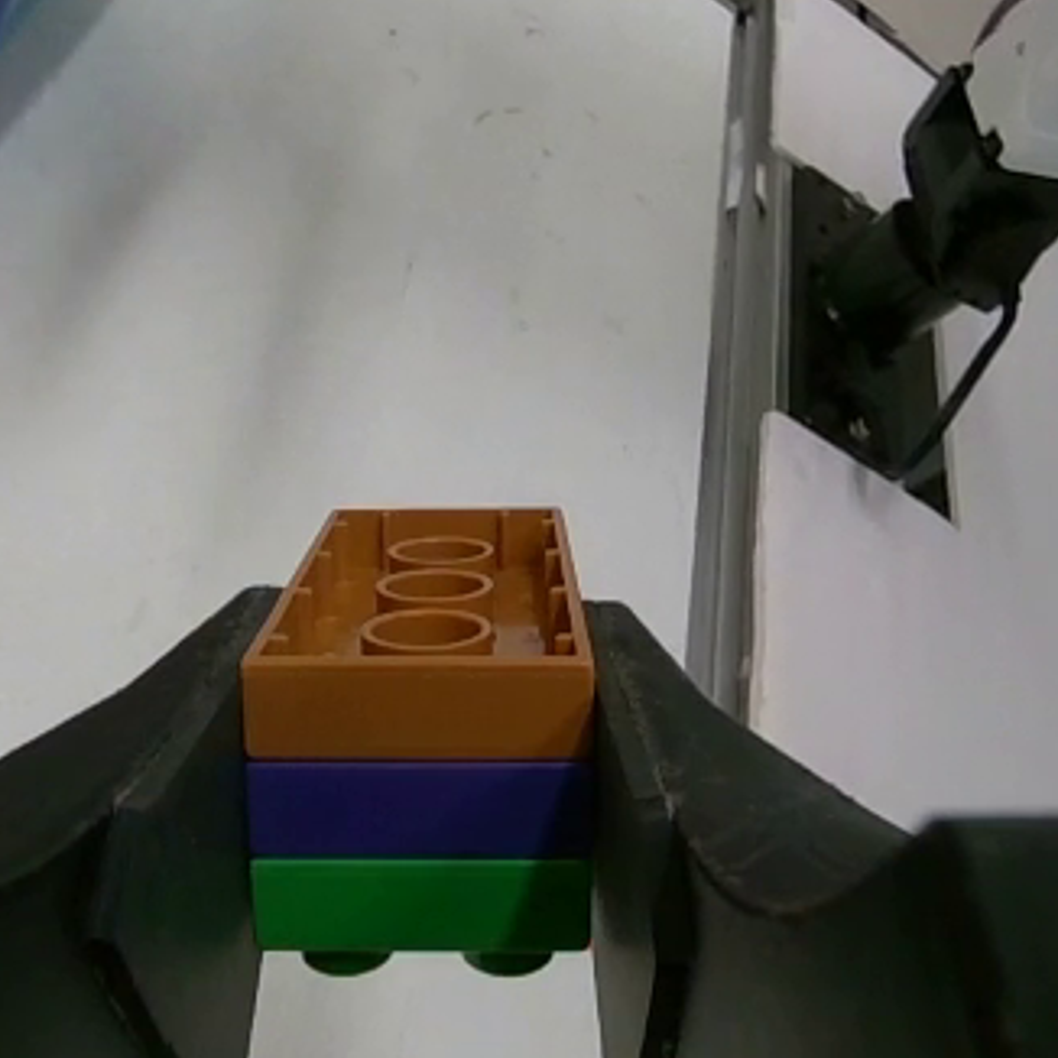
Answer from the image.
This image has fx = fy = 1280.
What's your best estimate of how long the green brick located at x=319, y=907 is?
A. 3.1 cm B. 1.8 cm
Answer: A
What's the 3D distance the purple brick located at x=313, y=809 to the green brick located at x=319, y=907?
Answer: 1.0 cm
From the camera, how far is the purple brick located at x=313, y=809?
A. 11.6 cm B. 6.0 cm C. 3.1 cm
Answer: A
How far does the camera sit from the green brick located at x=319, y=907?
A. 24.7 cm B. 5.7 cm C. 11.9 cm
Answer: C
